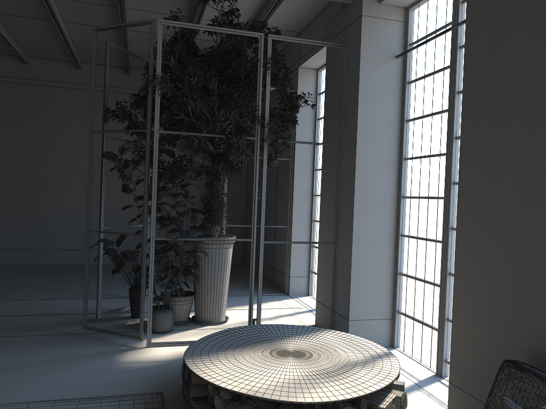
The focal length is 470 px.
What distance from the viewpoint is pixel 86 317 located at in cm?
525

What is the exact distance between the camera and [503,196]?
302 centimetres

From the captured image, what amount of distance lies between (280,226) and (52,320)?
364 cm

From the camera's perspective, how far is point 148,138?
4892 millimetres

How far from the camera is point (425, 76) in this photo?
4.86 meters

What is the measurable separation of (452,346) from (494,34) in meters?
2.19

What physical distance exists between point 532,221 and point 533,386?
0.93 metres

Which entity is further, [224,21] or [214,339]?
[224,21]

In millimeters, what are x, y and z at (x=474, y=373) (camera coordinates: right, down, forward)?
(1371, 1146, 3212)

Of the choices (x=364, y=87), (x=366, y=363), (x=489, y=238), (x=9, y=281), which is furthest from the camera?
(x=9, y=281)

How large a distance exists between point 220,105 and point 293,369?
148 inches

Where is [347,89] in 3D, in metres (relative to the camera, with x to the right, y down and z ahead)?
(0.85, -1.30, 5.36)

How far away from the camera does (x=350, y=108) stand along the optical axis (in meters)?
5.29

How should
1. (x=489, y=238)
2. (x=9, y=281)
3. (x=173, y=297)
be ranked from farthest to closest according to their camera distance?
(x=9, y=281), (x=173, y=297), (x=489, y=238)

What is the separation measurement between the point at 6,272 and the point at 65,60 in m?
4.51

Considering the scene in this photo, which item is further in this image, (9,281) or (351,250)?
(9,281)

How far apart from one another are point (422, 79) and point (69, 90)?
7.87m

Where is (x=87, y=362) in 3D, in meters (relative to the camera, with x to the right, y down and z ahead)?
(-1.74, 1.48, 4.43)

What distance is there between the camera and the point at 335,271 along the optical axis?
5.48m

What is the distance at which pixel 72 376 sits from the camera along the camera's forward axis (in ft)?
13.4

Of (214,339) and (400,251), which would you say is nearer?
(214,339)

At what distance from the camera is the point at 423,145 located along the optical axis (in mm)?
4878

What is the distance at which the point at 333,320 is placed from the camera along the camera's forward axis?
5.48 m
